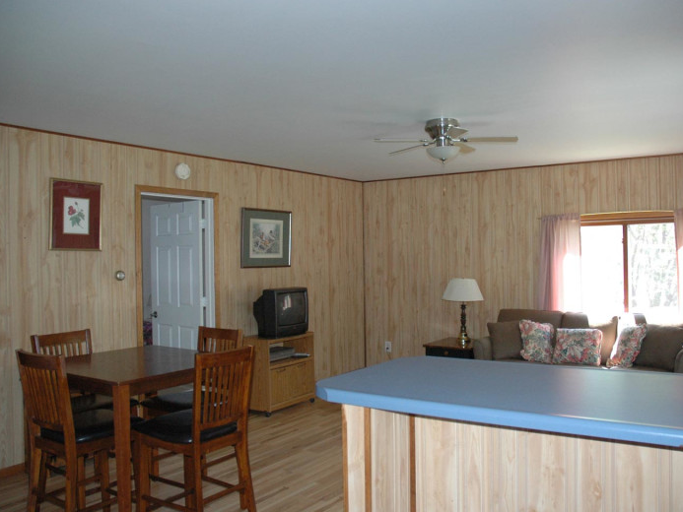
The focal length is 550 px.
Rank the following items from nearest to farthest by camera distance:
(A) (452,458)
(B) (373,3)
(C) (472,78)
(A) (452,458) < (B) (373,3) < (C) (472,78)

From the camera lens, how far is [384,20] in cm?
215

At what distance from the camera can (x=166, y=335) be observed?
547 centimetres

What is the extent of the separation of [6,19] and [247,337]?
11.8 feet

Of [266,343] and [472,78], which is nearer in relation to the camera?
[472,78]

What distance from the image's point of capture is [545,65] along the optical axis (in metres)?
2.67

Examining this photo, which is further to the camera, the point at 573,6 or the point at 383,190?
the point at 383,190

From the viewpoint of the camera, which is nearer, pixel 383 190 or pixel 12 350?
pixel 12 350

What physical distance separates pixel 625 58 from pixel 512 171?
10.9 feet

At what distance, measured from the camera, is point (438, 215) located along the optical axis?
6342 mm

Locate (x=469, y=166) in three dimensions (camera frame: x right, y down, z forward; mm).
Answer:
(1337, -930, 5740)

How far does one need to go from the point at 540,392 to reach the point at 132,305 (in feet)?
12.4

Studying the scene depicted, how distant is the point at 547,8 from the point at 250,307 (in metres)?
4.05

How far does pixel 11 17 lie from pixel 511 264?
4.90 meters

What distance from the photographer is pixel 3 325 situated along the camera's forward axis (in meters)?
3.78

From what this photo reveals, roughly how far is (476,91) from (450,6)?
1.12 m

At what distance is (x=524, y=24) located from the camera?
2187mm

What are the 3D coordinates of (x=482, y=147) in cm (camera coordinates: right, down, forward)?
(120, -93, 467)

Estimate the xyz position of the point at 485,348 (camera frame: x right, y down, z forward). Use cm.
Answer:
(136, 87, 518)

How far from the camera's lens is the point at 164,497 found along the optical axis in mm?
3427

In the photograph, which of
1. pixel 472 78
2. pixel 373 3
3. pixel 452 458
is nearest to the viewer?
pixel 452 458

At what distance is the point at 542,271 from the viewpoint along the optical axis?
18.3 ft

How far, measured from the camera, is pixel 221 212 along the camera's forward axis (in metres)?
5.19
